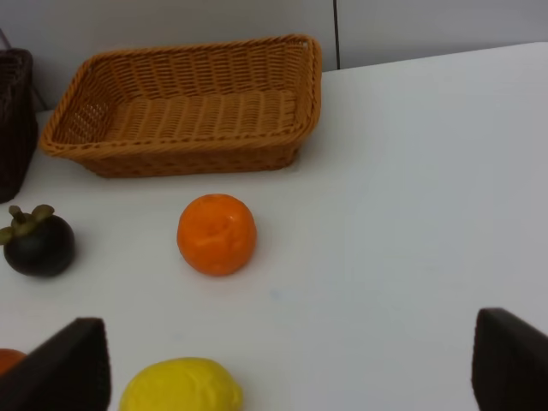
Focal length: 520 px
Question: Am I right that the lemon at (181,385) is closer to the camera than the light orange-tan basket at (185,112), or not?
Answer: yes

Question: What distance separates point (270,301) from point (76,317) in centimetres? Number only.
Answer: 17.1

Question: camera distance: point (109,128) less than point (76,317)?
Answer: no

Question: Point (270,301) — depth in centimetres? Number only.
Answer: 44.8

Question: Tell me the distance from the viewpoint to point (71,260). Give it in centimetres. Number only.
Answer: 50.0

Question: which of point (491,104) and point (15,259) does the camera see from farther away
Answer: point (491,104)

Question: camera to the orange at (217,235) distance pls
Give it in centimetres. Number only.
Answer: 44.5

